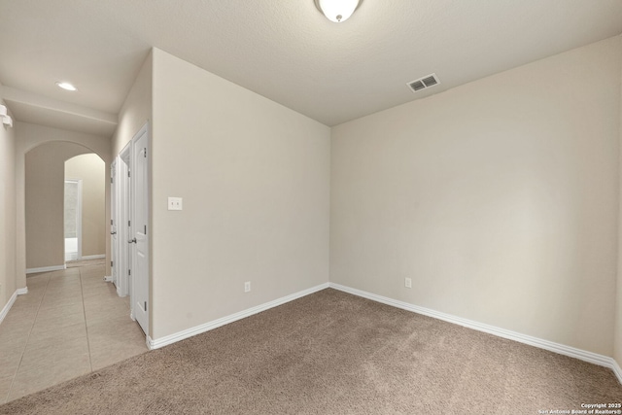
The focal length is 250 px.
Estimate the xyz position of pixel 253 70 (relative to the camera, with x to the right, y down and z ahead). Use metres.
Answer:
(-0.60, -1.41, 2.56)

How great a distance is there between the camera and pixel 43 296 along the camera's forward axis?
3568mm

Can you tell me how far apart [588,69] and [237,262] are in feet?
12.2

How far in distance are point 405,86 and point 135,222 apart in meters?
3.37

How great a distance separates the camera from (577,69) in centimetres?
214

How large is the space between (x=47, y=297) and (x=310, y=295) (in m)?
3.74

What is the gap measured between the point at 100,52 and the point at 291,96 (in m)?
1.88

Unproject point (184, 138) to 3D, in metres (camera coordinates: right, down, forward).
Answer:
(-1.22, -0.66, 2.39)

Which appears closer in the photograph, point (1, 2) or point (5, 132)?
point (1, 2)

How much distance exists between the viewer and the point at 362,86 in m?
2.84

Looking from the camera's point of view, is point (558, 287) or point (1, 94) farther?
point (1, 94)

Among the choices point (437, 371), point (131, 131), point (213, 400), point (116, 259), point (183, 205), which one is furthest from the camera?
point (116, 259)

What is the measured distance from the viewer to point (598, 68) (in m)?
2.06

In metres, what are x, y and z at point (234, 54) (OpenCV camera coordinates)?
(-0.71, -1.42, 2.31)

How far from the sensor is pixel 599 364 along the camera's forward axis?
2.04m

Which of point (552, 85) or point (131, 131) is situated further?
point (131, 131)

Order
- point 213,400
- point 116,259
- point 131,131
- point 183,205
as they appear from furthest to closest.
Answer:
point 116,259 → point 131,131 → point 183,205 → point 213,400

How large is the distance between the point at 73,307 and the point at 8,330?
0.66 meters

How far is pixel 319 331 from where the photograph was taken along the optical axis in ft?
8.45

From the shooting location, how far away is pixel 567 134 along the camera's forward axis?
219 cm

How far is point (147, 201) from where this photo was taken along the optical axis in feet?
7.72

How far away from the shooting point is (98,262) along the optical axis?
19.5ft

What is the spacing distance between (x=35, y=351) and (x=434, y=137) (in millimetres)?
4499
